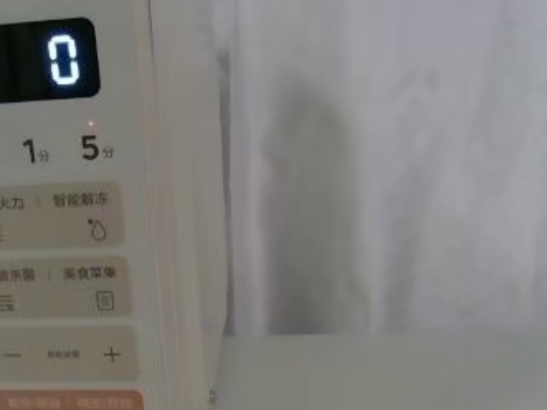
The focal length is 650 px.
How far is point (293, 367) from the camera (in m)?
0.464
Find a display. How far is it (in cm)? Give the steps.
Position in the image: (35, 60)
Edges: (14, 23), (21, 100)
Span in pixels = sqrt((21 - 14)^2 + (100 - 23)^2) = 77 px
Actual span ≈ 2.3 cm
Distance from the camera = focal length * actual span / span in pixels = 650 * 2.3 / 77 = 19.4 cm
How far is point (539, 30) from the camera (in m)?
0.489
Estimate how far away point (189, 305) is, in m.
0.289
